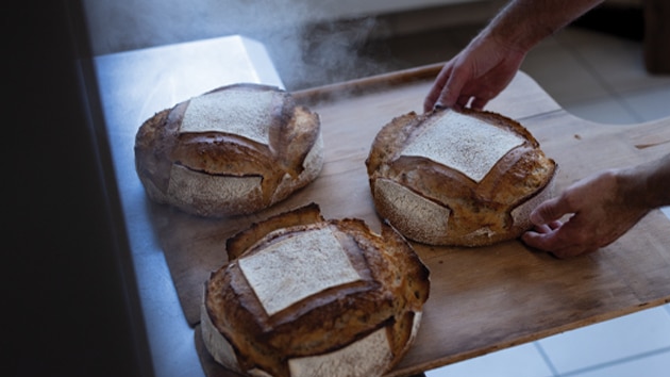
Q: distance from camera to the crusty bread loaf at pixel x=314, y=302 in feet? Leave out the unit.
A: 4.4
Q: Work out how far the point at x=188, y=233 is from the camera's viewpoint. (Unit: feet) Leave out the unit.
A: 5.3
Q: Is it the case that the point at x=57, y=118 lies farther from the camera than the point at x=610, y=148? Yes or no?
A: no
